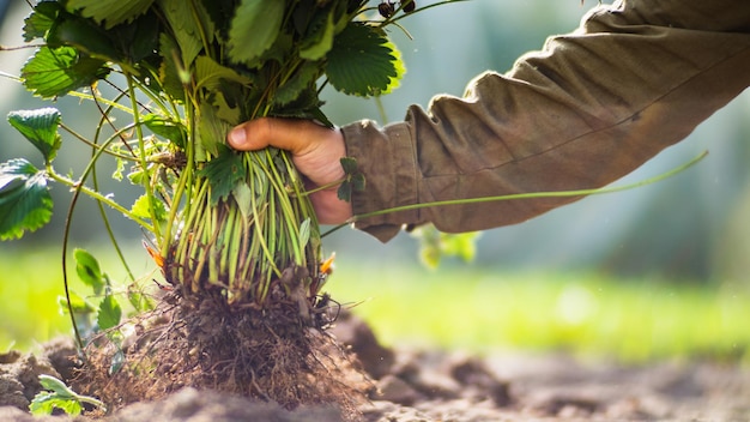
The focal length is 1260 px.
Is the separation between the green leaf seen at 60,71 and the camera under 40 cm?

No.

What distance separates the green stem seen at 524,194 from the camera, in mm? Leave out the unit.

1083

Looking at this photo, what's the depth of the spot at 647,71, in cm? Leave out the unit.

117.7

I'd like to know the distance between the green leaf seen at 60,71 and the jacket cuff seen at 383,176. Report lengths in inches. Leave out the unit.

12.1

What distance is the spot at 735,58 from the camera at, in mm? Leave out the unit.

1188

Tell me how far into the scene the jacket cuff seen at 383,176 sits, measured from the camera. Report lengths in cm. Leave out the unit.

117.6

